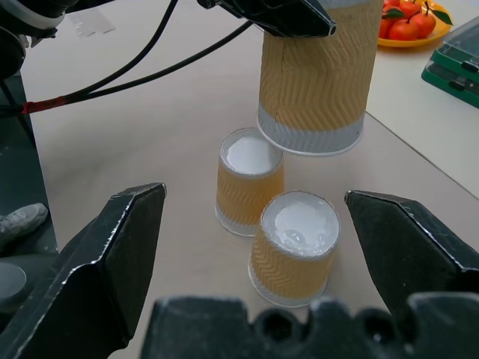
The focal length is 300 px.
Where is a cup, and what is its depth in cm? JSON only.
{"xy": [250, 167], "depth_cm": 23.1}
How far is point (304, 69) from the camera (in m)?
0.16
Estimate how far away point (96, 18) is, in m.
0.58
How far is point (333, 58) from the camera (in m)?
0.15
